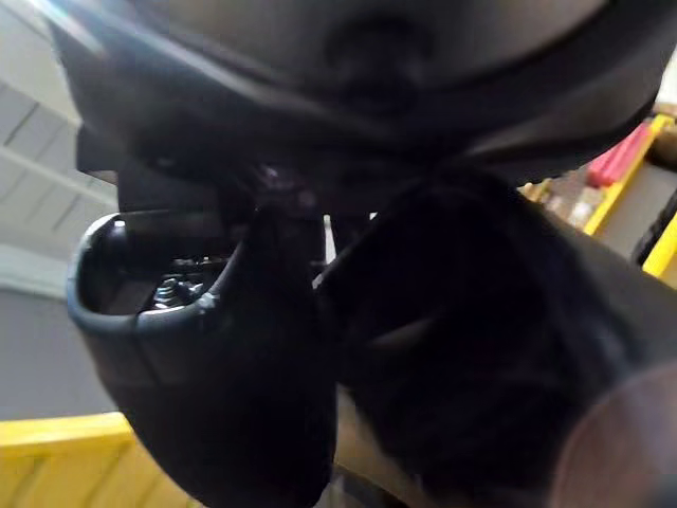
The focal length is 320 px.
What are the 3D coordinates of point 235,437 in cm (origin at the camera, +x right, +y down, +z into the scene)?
(-2.1, 3.4, 6.2)

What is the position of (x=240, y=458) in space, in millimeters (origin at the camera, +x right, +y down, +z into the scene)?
(-21, 40, 65)

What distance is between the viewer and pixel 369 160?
2.23 inches

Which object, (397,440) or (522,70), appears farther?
(397,440)

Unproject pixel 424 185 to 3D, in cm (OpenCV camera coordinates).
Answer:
(1.6, -1.5, 6.4)

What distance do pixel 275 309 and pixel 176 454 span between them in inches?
1.36

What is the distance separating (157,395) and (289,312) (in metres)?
0.026

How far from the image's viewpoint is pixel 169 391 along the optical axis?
0.173 ft

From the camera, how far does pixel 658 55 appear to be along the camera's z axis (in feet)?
0.157

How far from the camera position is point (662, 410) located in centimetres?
5.8

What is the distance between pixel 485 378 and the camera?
0.060 m

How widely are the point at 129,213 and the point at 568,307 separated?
8.2cm

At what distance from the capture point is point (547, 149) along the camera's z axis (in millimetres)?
58

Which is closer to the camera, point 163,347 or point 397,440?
point 163,347

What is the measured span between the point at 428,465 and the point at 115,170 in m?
0.086

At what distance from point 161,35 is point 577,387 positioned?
0.272 ft

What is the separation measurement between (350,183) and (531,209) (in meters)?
0.035

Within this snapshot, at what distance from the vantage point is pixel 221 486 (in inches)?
2.63

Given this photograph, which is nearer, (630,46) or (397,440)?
(630,46)

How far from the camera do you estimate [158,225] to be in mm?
61

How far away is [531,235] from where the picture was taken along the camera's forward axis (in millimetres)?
60
